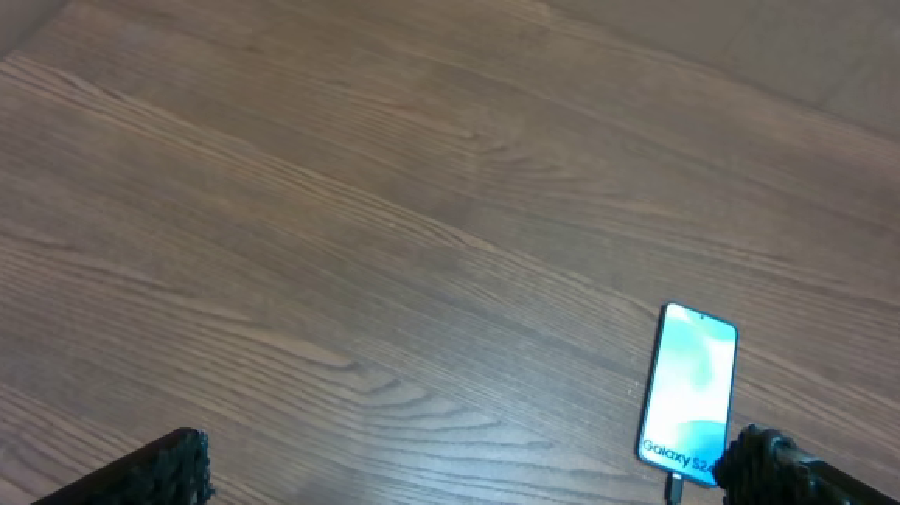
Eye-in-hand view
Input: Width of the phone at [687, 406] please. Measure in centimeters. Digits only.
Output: 7.5
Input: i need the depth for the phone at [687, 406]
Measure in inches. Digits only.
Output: 17.7
